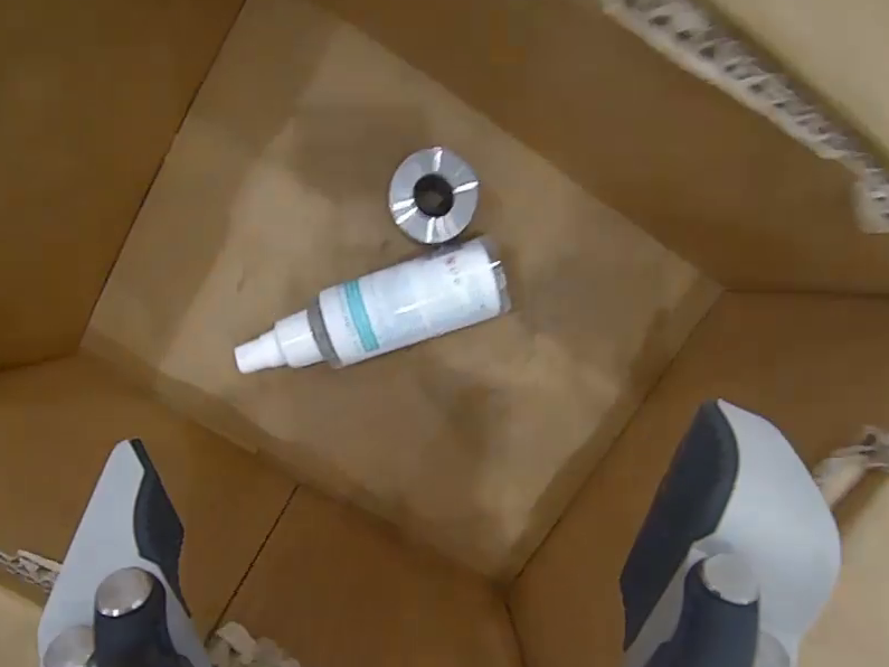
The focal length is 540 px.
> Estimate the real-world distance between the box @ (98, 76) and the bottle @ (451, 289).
0.167 m
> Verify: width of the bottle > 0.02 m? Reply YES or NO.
YES
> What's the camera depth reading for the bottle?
0.261 m
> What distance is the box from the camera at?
0.203 m
